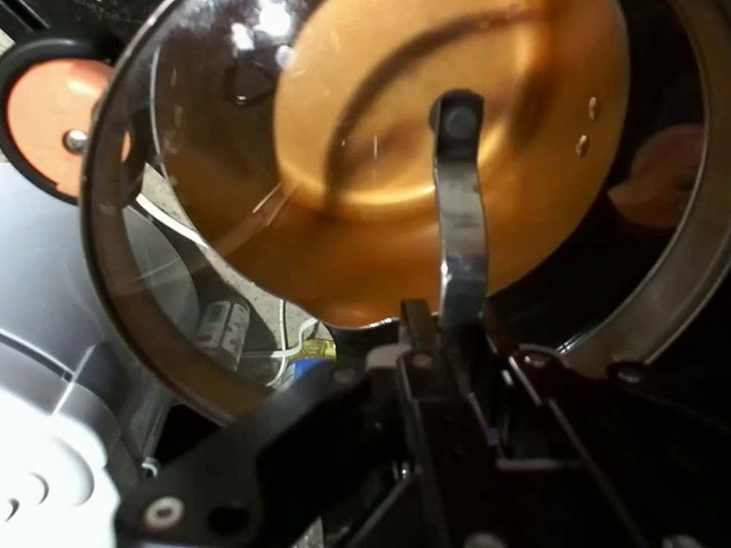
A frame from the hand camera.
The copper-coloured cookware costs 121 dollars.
<question>Find how much deeper pixel 54,524 is than pixel 208,466 in this image. Use inches. Answer in a sentence.</question>
<answer>Compared with pixel 208,466, pixel 54,524 is farther from the lens by 10.3 inches.</answer>
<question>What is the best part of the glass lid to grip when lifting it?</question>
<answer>Its metal handle</answer>
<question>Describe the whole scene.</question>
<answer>A black gripper is at a round, clear lid with a metal rim and a curved metal handle. Copper-coloured cookware can be seen through the lid. To the left are a grey plastic object, an orange disc with a black rim, and some white cable on the floor.</answer>
<question>Depth reading at the metal strap handle at 461,228? Use inches. Answer in a sentence.</question>
<answer>The range from the camera to the metal strap handle at 461,228 is 6.1 inches.</answer>
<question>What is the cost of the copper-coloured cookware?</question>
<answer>It costs 121 dollars.</answer>
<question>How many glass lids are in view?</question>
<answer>One</answer>
<question>Pixel 113,460 — depth? Use inches. Tell me briefly.</question>
<answer>Along the camera's viewing axis, pixel 113,460 is 13.6 inches out.</answer>
<question>Any idea how far the metal strap handle at 461,228 is from pixel 251,309? Use inches. Answer in a sentence.</question>
<answer>Measured point to point, the metal strap handle at 461,228 and pixel 251,309 are 17.5 inches apart.</answer>
